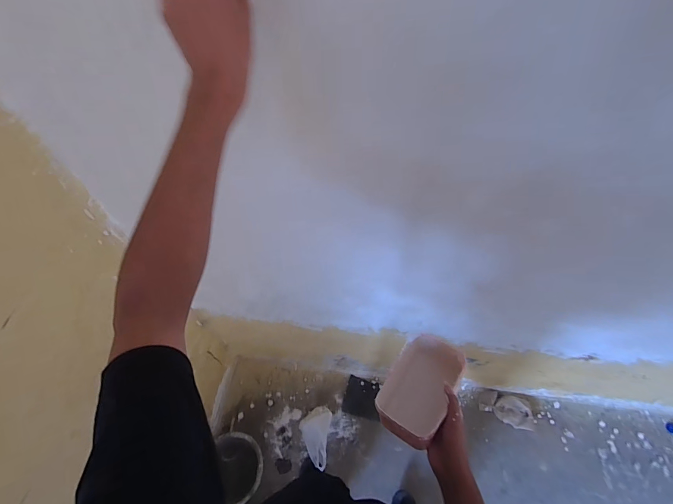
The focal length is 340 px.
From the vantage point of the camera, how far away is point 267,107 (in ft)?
2.387

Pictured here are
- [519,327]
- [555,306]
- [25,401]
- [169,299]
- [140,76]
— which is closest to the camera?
[169,299]

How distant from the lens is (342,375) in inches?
63.16

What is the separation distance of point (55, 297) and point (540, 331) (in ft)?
4.266

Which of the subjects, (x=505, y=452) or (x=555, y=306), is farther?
(x=505, y=452)

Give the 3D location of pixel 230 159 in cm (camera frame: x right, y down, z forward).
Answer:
(-25.7, -22.6, 82.8)

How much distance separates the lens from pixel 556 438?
147.5cm

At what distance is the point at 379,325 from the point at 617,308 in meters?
0.643

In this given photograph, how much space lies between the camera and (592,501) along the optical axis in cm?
138.6

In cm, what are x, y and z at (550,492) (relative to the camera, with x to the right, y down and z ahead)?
(86.8, 97.7, 138.5)

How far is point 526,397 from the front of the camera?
1.541 m

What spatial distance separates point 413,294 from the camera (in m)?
0.949

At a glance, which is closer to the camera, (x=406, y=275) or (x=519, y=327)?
(x=406, y=275)

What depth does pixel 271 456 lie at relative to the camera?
1.461 m

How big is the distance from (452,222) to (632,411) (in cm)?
153.6

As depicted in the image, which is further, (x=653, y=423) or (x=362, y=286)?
(x=653, y=423)

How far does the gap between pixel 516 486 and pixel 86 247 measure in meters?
1.708

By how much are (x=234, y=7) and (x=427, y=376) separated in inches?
25.90

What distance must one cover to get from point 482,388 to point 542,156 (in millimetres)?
1114

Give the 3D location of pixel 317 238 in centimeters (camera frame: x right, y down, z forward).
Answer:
(-5.1, -3.8, 92.1)

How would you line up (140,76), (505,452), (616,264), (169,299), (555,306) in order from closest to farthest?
(169,299) < (140,76) < (616,264) < (555,306) < (505,452)

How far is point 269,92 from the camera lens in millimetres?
704

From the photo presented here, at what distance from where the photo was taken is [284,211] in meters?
0.902
